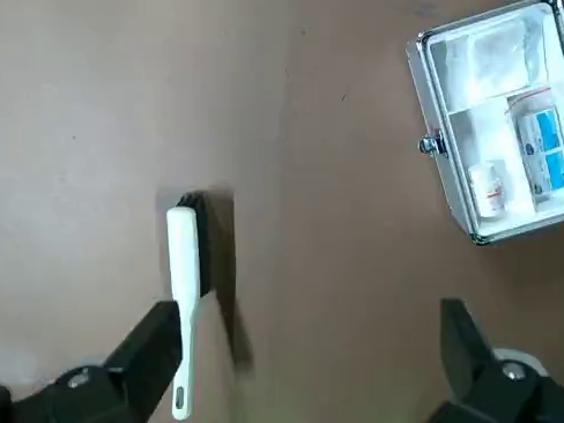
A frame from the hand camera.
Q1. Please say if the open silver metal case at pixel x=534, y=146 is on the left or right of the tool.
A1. right

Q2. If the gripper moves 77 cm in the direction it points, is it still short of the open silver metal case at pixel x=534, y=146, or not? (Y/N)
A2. N

